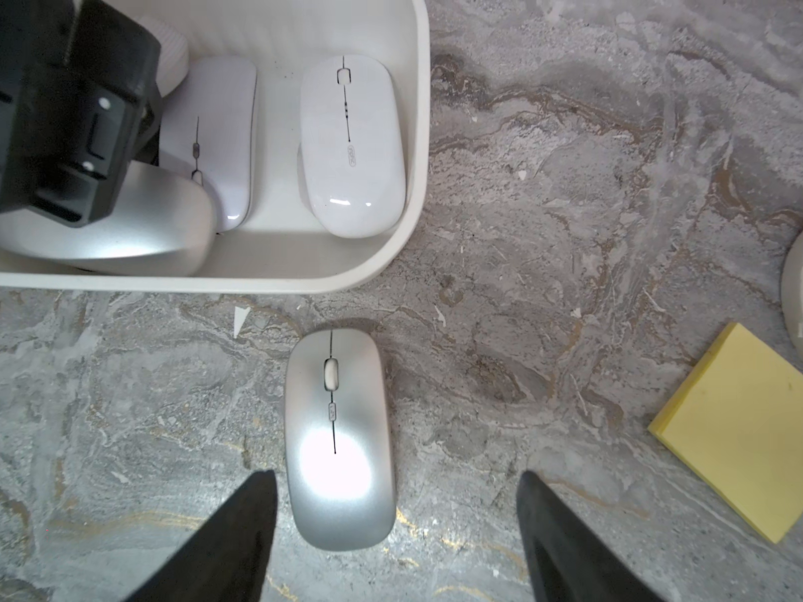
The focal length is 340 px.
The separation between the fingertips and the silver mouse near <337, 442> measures 9 cm.
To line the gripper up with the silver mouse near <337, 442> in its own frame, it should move 3 cm to the left and 5 cm down.
